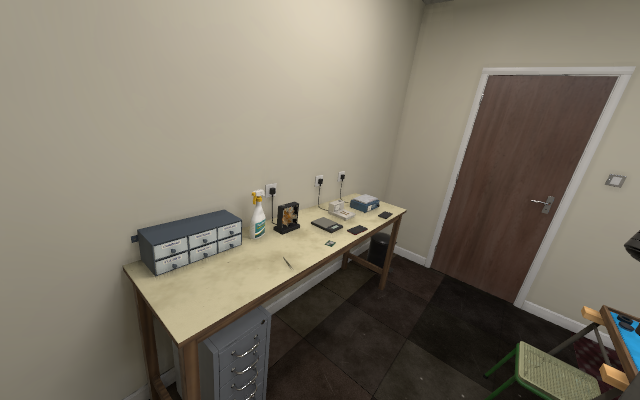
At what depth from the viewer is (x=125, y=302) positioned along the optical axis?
3.538ft

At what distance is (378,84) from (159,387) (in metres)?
2.48

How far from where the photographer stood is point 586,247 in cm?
199.6

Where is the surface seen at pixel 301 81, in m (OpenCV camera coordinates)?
(-0.110, -0.704, 1.477)

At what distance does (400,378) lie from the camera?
1.56 meters

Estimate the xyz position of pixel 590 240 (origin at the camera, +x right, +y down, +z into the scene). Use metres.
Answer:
(2.146, 0.321, 1.974)

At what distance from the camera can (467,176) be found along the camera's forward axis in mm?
2430

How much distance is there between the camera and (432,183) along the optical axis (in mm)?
2645

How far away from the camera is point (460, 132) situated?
2.40 m

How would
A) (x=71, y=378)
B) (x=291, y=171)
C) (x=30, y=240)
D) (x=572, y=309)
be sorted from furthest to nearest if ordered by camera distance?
(x=572, y=309)
(x=291, y=171)
(x=71, y=378)
(x=30, y=240)

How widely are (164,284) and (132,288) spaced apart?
0.880 feet

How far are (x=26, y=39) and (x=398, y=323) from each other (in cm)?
240.6

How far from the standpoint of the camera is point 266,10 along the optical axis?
118.1cm

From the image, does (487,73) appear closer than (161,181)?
No

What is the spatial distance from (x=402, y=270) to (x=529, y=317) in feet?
3.71

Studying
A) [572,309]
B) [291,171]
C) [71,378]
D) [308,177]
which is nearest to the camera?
[71,378]

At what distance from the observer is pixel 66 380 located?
39.09 inches

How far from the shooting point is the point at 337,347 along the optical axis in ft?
5.64

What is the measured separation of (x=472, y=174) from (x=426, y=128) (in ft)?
2.11

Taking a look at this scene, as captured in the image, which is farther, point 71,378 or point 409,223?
point 409,223

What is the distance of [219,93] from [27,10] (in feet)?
1.85

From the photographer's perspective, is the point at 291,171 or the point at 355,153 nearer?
the point at 291,171

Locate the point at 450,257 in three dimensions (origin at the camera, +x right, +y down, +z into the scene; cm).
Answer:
(140.0, 61.7, 267.0)
